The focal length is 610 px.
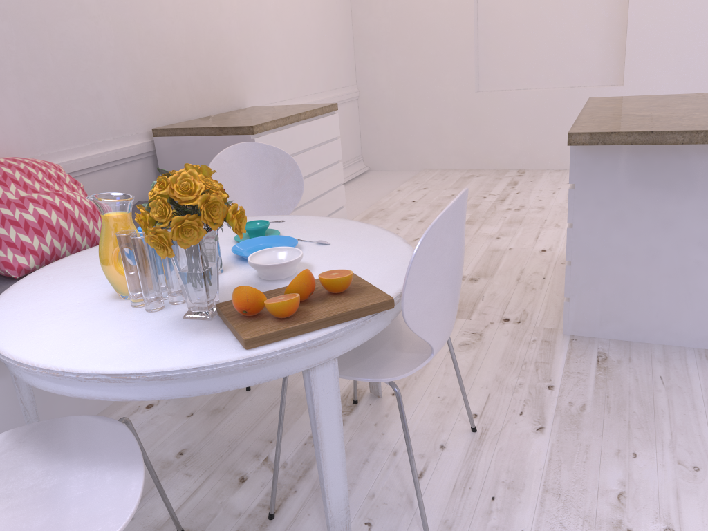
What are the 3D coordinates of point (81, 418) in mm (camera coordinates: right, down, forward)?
(-608, 342, 1370)

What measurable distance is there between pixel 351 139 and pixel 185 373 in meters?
4.98

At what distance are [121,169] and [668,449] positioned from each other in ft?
9.17

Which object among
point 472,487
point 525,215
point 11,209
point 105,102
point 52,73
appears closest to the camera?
point 472,487

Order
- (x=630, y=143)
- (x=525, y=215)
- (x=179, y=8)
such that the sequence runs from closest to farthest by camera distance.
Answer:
1. (x=630, y=143)
2. (x=179, y=8)
3. (x=525, y=215)

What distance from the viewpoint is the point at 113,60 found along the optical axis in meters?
3.14

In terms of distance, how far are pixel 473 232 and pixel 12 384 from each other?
280cm

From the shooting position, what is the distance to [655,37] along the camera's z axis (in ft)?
15.9

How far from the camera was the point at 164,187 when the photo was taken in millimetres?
1244

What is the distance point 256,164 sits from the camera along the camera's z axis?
2583mm

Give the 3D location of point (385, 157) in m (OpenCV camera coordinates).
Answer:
(0.31, -1.07, 6.10)

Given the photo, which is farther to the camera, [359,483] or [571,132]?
[571,132]

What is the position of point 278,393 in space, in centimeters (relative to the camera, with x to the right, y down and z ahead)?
(-28, 47, 226)

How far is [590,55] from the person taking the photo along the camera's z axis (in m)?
5.20

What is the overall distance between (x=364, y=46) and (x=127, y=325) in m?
4.97

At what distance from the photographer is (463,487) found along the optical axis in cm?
172

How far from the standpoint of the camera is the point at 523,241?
3.68m

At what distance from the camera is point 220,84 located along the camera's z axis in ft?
13.0

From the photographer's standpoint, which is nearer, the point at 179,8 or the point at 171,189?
the point at 171,189

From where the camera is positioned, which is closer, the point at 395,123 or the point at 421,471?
the point at 421,471

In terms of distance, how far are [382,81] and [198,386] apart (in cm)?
508

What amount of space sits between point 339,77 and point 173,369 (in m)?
4.84

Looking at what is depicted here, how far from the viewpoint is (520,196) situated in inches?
185
